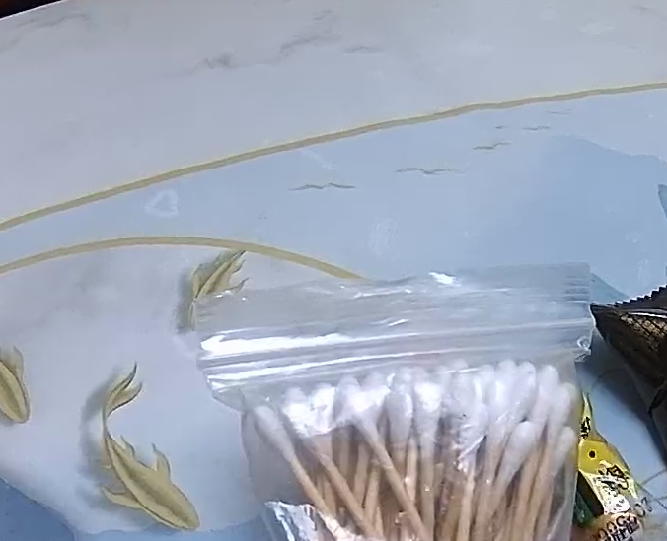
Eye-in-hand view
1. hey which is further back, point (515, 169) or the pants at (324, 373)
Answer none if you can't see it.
none
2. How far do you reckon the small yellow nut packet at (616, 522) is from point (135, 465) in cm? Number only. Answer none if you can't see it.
11.5
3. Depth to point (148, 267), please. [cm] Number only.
22.4
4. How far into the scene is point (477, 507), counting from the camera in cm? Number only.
12.8
